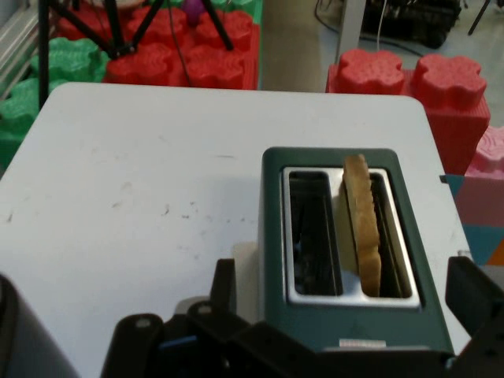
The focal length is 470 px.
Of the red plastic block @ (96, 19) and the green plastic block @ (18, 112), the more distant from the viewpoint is the red plastic block.
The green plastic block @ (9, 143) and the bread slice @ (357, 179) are 71 cm apart.
